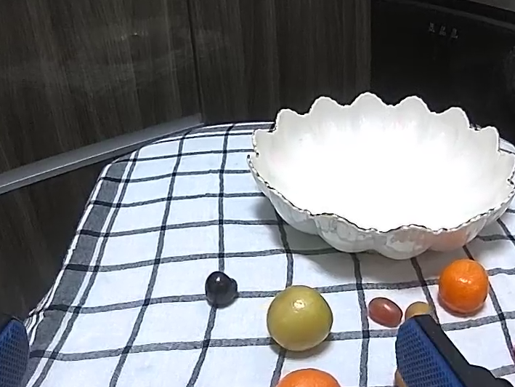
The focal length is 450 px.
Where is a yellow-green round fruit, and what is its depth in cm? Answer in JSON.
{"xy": [299, 318], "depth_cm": 29.8}
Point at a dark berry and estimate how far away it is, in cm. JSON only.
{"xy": [219, 285], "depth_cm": 36.1}
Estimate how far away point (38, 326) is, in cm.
35.4
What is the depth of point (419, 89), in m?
0.827
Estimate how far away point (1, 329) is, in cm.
9.3
